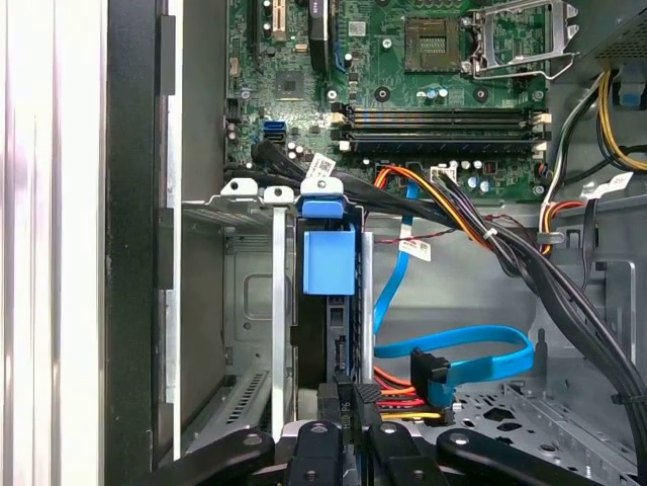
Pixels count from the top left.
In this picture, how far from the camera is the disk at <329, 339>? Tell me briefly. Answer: Looks like 16.9 cm.
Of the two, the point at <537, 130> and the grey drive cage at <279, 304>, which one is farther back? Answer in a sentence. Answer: That would be the point at <537, 130>.
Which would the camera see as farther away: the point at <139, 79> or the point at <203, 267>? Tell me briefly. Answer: the point at <203, 267>
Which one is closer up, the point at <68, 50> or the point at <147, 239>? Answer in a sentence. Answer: The point at <147, 239> is the nearer one.
